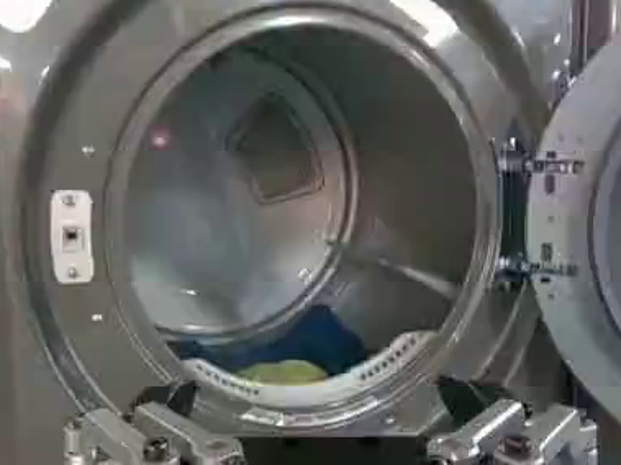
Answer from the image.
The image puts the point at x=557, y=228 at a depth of 234 mm.
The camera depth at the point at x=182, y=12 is 202 mm.
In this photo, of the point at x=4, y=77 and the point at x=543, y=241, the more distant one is the point at x=543, y=241.
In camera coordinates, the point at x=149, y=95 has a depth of 202 mm.
